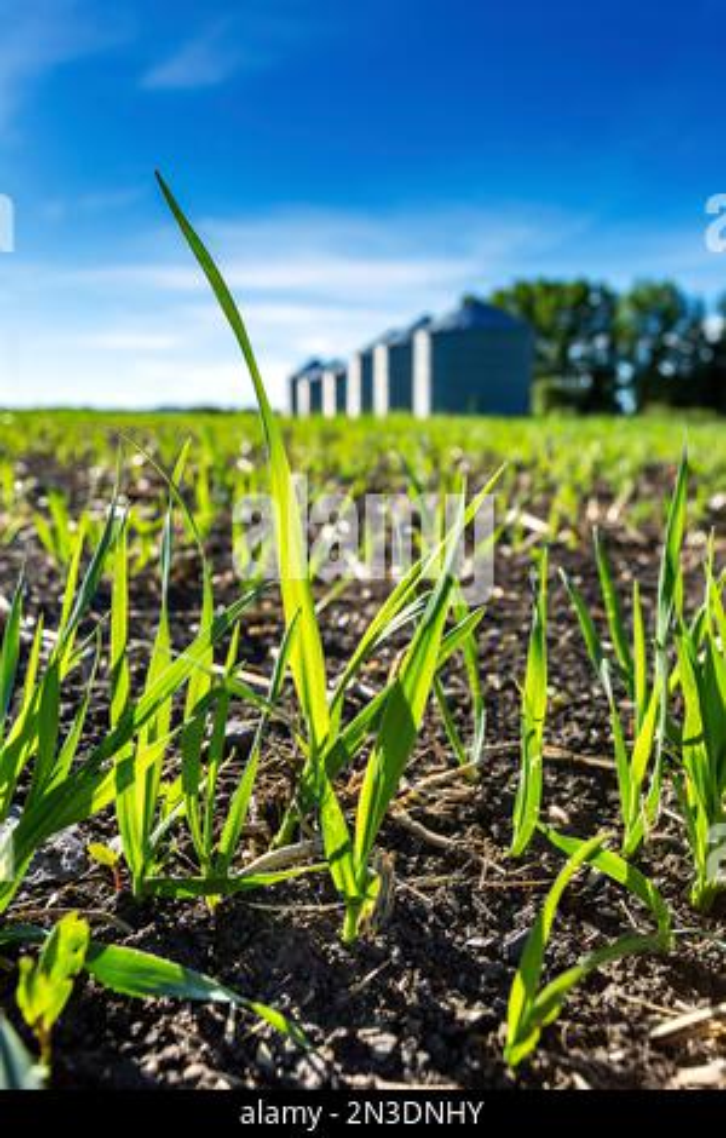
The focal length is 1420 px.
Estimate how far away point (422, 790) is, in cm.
40.6
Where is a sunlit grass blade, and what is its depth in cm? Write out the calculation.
Pixel: (284, 509)
Edges: (158, 175), (323, 742)
Apparent span = sqrt((323 - 158)**2 + (742 - 175)**2) = 591 px
True span ~ 12.6 cm
Distance = focal length * true span / apparent span = 1420 * 12.6 / 591 = 30.3 cm
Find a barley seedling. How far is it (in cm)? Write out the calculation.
Pixel: (313, 667)
Edges: (160, 180), (371, 914)
Apparent span = sqrt((371 - 160)**2 + (914 - 180)**2) = 764 px
True span ~ 16.6 cm
Distance = focal length * true span / apparent span = 1420 * 16.6 / 764 = 30.9 cm
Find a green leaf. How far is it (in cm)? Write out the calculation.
Pixel: (533, 722)
Edges: (519, 855), (545, 550)
Apparent span = sqrt((545 - 519)**2 + (855 - 550)**2) = 306 px
True span ~ 7.4 cm
Distance = focal length * true span / apparent span = 1420 * 7.4 / 306 = 34.3 cm
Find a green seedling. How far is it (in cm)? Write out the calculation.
Pixel: (52, 979)
Edges: (44, 1066), (73, 914)
Apparent span = sqrt((73 - 44)**2 + (1066 - 914)**2) = 155 px
True span ~ 3.1 cm
Distance = focal length * true span / apparent span = 1420 * 3.1 / 155 = 28.4 cm
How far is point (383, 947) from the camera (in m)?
0.336
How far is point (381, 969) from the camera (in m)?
0.329
